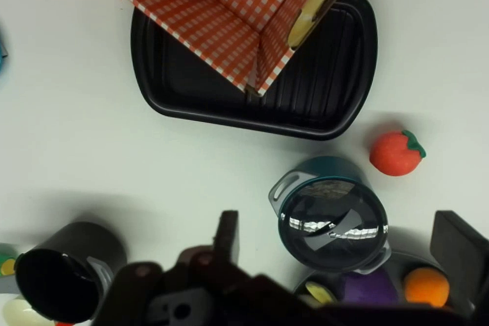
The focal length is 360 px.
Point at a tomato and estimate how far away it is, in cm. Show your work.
Location: (395, 153)
Endpoints: (379, 170), (414, 135)
Size in pixels = sqrt((414 - 379)**2 + (170 - 135)**2) = 49 px
True size ~ 5.2 cm
Distance = focal length * true size / size in pixels = 360 * 5.2 / 49 = 38.2 cm
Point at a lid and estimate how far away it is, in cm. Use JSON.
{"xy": [309, 254], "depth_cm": 39.0}
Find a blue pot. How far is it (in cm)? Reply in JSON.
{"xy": [329, 166], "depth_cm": 39.3}
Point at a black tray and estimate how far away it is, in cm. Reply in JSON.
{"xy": [244, 123], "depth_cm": 40.8}
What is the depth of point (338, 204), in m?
0.366
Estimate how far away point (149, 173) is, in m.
0.475
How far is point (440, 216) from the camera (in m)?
0.151
